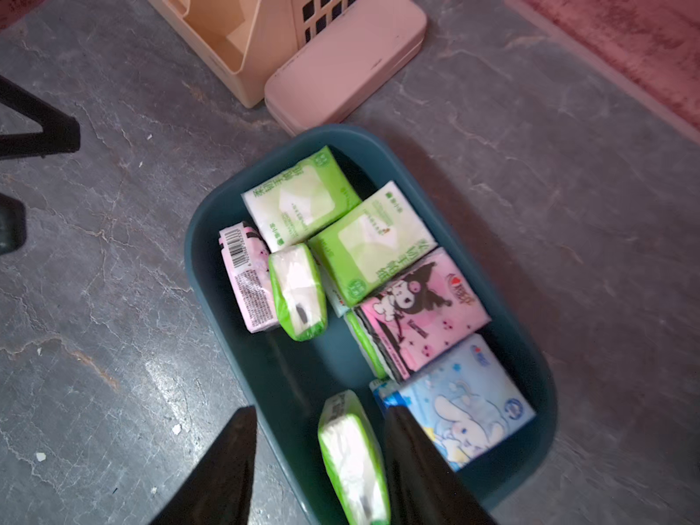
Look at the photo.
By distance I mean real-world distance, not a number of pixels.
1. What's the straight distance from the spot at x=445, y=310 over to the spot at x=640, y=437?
187 millimetres
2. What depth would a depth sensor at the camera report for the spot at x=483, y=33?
315 millimetres
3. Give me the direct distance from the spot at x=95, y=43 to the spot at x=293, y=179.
312 millimetres
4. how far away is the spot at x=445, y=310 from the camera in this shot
199 millimetres
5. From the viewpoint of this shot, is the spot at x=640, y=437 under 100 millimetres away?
no
